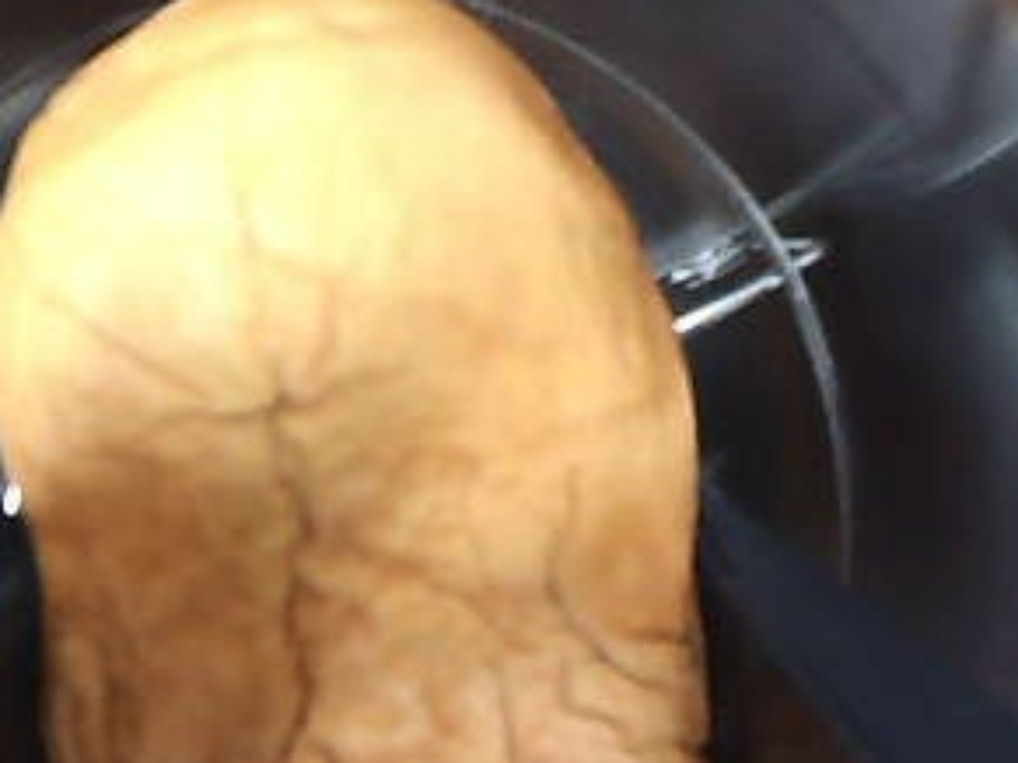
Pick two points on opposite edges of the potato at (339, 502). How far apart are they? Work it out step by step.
Physical span ≈ 4.7 cm
Endpoints: (31, 531), (696, 470)
Span in pixels = √((696 − 31)² + (531 − 470)²) = 668 px
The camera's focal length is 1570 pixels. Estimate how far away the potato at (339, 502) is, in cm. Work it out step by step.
Depth = focal length × physical span ÷ span in pixels = 1570 × 4.7 ÷ 668 = 11.0 cm
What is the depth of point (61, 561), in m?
0.108
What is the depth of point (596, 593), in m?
0.106
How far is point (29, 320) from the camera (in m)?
0.107
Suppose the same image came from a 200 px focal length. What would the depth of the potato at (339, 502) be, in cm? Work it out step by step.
Depth = focal length × physical span ÷ span in pixels = 200 × 4.7 ÷ 668 = 1.4 cm
